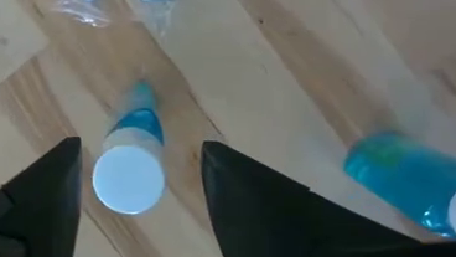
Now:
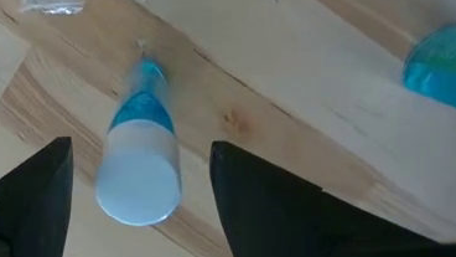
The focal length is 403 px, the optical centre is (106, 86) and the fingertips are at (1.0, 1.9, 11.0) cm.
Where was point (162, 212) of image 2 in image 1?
[146, 204]
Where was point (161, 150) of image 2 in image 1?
[155, 157]
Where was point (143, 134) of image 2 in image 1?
[143, 141]
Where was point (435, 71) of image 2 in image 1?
[371, 164]
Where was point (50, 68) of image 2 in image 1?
[58, 67]
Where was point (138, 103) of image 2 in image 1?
[140, 116]
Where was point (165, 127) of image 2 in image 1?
[159, 140]
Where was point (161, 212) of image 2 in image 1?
[145, 204]
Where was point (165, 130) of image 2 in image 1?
[158, 143]
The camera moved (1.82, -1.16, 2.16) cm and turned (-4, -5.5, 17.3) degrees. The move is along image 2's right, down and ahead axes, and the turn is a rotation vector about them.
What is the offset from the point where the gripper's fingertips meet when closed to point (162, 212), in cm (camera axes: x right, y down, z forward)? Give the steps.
Same point in image 1: (146, 204)
Lens distortion: small
Corrected for the turn = (146, 204) rotated by (4, 5.5, -17.3) degrees = (213, 153)
Parallax in y = 153 - 212 = -59 px
Pixels from centre = 153 - 86 = 67 px
Depth = (focal length · move down - pixels from centre · move ahead) / parallax = (403 · (-1.16) - 67 · 2.16) / (-59) = (-467.48 - 144.72) / (-59) = -612.2 / (-59) = 10.4 cm
Right of the camera = (x - centre x) · depth / focal length = (162 - 106) · 10.4 / 403 = 1.4 cm
Down from the camera = (y - centre y) · depth / focal length = (212 - 86) · 10.4 / 403 = 3.3 cm
Offset = (right, down, depth) - fingertips = (1.4, 3.3, 10.4) - (1.0, 1.9, 11.0) = (0.4, 1.4, -0.6) cm
Between the fingers? maybe
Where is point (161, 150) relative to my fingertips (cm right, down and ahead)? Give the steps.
Same point in image 1: (155, 157)
Lens distortion: small
Corrected for the turn = (155, 157) rotated by (4, 5.5, -17.3) degrees = (209, 106)
Parallax in x = 209 - 161 = 48 px
Pixels from centre = 209 - 106 = 103 px
Depth = (focal length · move right - pixels from centre · move ahead) / parallax = (403 · 1.82 - 103 · 2.16) / 48 = (733.46 - 222.48) / 48 = 510.98 / 48 = 10.6 cm
Right of the camera = (x - centre x) · depth / focal length = (161 - 106) · 10.6 / 403 = 1.4 cm
Down from the camera = (y - centre y) · depth / focal length = (150 - 86) · 10.6 / 403 = 1.7 cm
Offset = (right, down, depth) - fingertips = (1.4, 1.7, 10.6) - (1.0, 1.9, 11.0) = (0.4, -0.2, -0.4) cm
Between the fingers? yes
